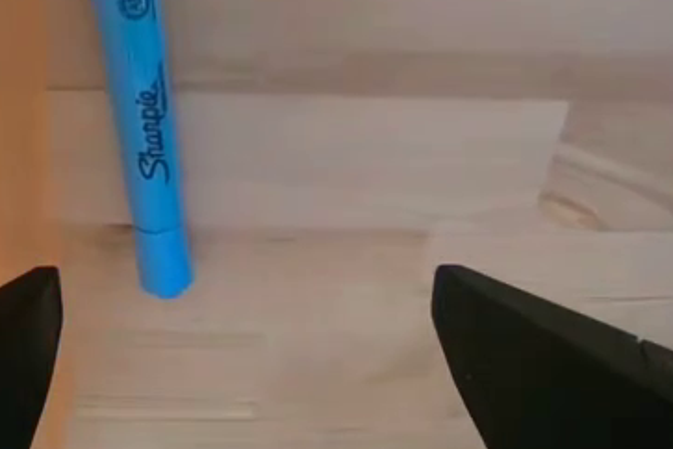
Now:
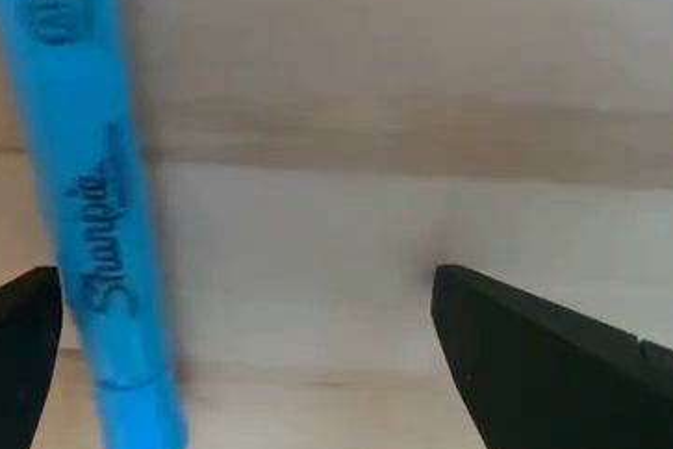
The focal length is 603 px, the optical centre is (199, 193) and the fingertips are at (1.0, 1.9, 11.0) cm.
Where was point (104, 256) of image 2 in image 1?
[153, 141]
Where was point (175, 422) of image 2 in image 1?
[186, 262]
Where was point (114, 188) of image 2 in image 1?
[160, 99]
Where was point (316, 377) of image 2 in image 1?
[284, 234]
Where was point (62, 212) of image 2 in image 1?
[130, 113]
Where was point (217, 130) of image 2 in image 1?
[218, 71]
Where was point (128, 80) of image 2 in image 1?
[167, 43]
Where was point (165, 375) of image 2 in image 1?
[182, 228]
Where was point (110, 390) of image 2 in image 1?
[146, 233]
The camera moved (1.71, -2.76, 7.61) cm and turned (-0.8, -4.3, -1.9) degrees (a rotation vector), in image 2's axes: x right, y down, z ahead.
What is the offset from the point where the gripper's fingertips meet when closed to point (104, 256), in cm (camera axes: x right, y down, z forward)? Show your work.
Match in image 1: (153, 141)
Lens distortion: small
With the camera's turn undone = (153, 141) rotated by (0.8, 4.3, 1.9) degrees = (200, 132)
Disparity in y = 132 - 256 = -124 px
Pixels from centre = 132 - 193 = -61 px
Depth = (focal length * move down - pixels from centre * move ahead) / disparity = (603 * (-2.76) - (-61) * 7.61) / (-124) = (-1664.28 - (-464.21)) / (-124) = -1200.07 / (-124) = 9.7 cm
Right of the camera = (x - centre x) * depth / focal length = (104 - 199) * 9.7 / 603 = -1.5 cm
Down from the camera = (y - centre y) * depth / focal length = (256 - 193) * 9.7 / 603 = 1.0 cm
From the fingertips = (right, down, depth) - fingertips = (-1.5, 1.0, 9.7) - (1.0, 1.9, 11.0) = (-2.5, -0.9, -1.3) cm
Between the fingers? maybe
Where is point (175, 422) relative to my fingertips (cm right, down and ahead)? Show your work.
Match in image 1: (186, 262)
Lens distortion: small
With the camera's turn undone = (186, 262) rotated by (0.8, 4.3, 1.9) degrees = (229, 254)
Disparity in y = 254 - 422 = -168 px
Pixels from centre = 254 - 193 = 61 px
Depth = (focal length * move down - pixels from centre * move ahead) / disparity = (603 * (-2.76) - 61 * 7.61) / (-168) = (-1664.28 - 464.21) / (-168) = -2128.49 / (-168) = 12.7 cm
Right of the camera = (x - centre x) * depth / focal length = (175 - 199) * 12.7 / 603 = -0.5 cm
Down from the camera = (y - centre y) * depth / focal length = (422 - 193) * 12.7 / 603 = 4.8 cm
From the fingertips = (right, down, depth) - fingertips = (-0.5, 4.8, 12.7) - (1.0, 1.9, 11.0) = (-1.5, 2.9, 1.7) cm
Between the fingers? no
